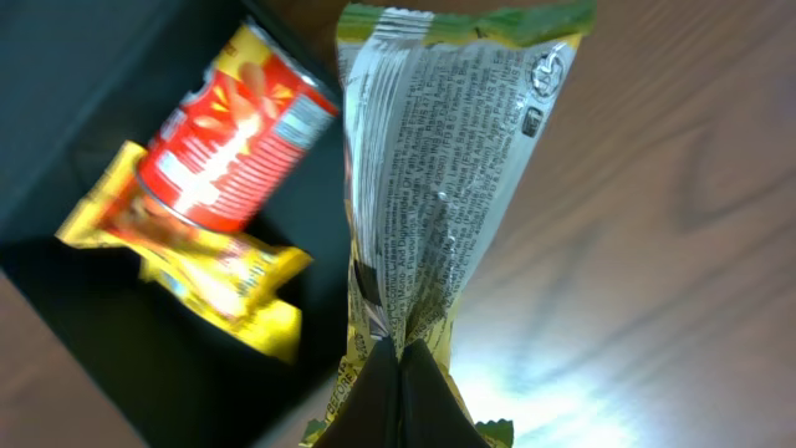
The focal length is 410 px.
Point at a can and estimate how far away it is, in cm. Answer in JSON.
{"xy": [241, 130], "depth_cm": 19.9}
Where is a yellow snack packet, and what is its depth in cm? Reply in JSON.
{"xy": [219, 269], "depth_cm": 22.3}
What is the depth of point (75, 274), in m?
0.239
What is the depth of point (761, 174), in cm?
22.3
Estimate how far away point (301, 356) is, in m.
0.269
